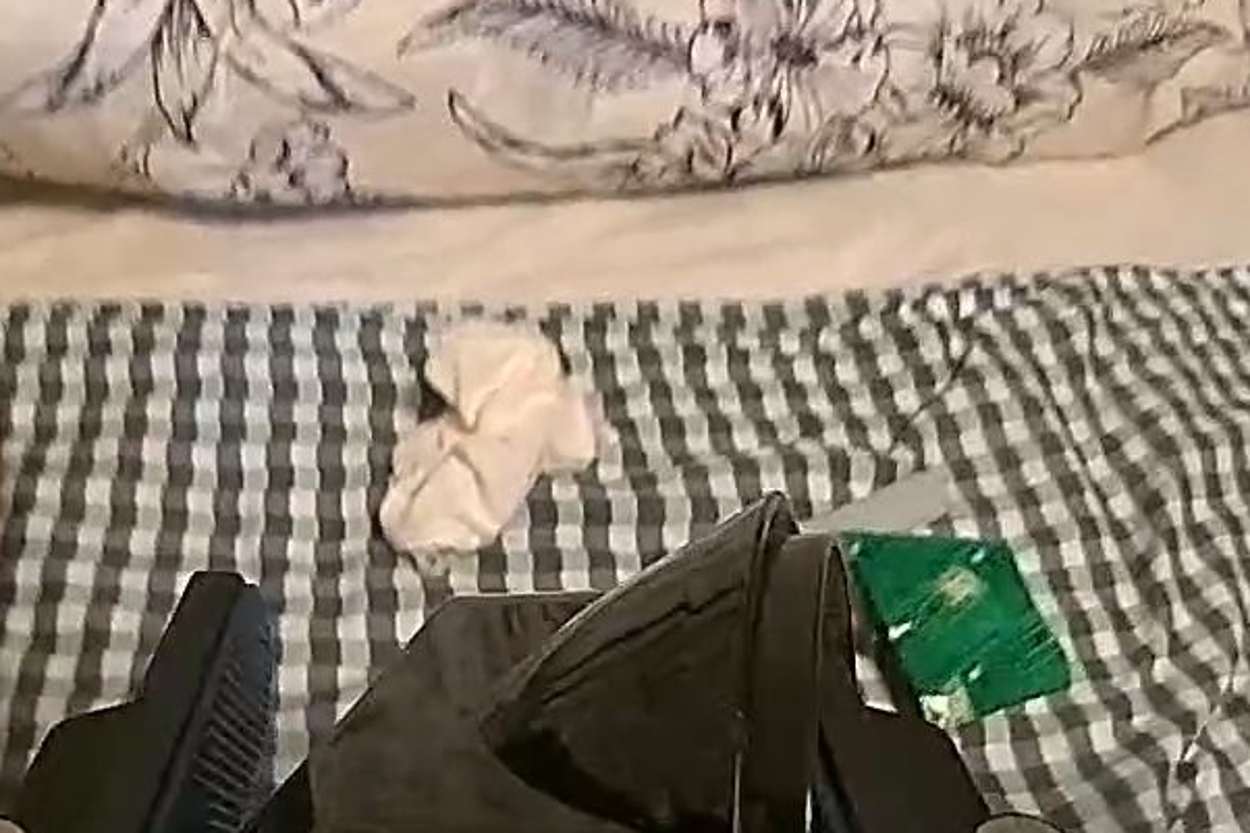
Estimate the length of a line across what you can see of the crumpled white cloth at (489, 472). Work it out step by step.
Actual size ≈ 8.4 cm
Edges: (464, 556), (534, 328)
Size in the image = √((534 - 464)² + (556 - 328)²) = 239 px
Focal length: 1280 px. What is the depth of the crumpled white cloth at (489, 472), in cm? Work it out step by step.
Depth = focal length × actual size / size in the image = 1280 × 8.4 / 239 = 45.0 cm
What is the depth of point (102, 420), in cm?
47.5
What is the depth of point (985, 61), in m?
0.620
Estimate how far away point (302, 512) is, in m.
0.447
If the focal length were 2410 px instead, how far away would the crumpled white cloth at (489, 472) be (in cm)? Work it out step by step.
Depth = focal length × actual size / size in the image = 2410 × 8.4 / 239 = 84.7 cm
